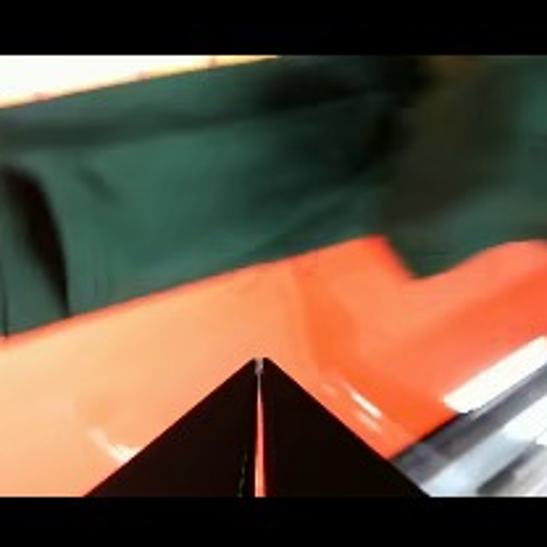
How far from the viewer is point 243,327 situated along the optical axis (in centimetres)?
46.7

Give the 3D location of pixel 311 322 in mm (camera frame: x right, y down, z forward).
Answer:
(30, 39, 505)

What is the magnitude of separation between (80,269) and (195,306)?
90mm

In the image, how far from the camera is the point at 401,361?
0.574 metres

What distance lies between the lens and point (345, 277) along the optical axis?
0.520 meters

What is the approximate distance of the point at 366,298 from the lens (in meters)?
0.537

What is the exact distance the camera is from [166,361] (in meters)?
0.434

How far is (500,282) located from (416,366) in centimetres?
13.7

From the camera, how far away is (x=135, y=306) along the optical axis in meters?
0.415

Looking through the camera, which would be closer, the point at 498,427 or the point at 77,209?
the point at 77,209

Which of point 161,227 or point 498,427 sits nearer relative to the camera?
point 161,227

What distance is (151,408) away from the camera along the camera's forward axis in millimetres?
431

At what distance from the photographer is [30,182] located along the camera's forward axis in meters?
0.359

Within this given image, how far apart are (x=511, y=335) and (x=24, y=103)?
52.5 cm

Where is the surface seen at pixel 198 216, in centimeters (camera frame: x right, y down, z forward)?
(-5.0, -3.8, 42.1)

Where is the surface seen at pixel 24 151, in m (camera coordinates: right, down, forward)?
(-0.141, -0.069, 0.355)

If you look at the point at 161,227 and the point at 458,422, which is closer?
the point at 161,227

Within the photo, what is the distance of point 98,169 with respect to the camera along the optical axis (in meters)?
0.376

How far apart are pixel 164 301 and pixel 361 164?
0.182 metres

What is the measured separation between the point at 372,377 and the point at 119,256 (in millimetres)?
262

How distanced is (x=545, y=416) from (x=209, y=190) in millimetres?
493
